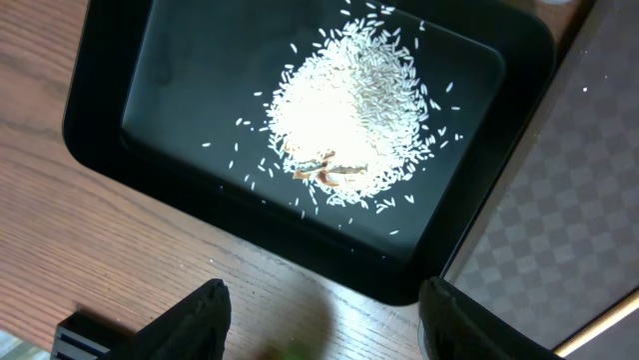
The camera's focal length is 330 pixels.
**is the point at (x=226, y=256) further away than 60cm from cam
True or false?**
false

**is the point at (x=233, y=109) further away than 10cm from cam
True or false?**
true

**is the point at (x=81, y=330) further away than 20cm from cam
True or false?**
true

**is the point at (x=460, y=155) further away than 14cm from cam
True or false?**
true

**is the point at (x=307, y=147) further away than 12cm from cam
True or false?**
true

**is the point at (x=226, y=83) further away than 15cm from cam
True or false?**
true

